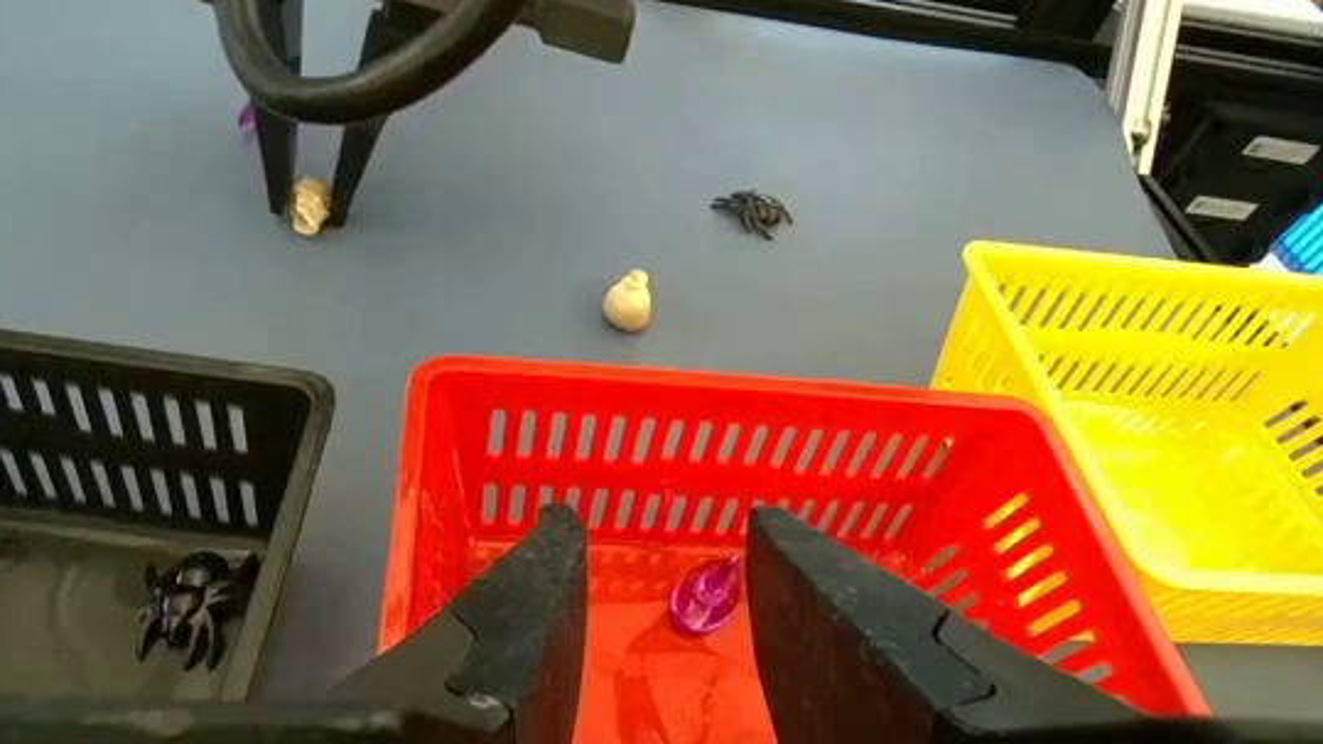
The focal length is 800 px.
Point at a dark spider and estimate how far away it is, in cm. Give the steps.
Location: (754, 209)
Endpoints: (718, 199), (786, 225)
Span in pixels = √((786 - 718)² + (225 - 199)²) = 73 px
Actual span ≈ 3.0 cm
Depth = focal length × actual span / span in pixels = 800 × 3.0 / 73 = 32.9 cm
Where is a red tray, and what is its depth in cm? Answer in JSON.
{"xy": [808, 450], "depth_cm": 19.9}
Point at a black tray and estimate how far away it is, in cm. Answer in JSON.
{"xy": [74, 413], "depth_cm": 17.3}
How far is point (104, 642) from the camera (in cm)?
18.0
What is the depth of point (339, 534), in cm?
20.9
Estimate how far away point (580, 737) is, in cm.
18.3
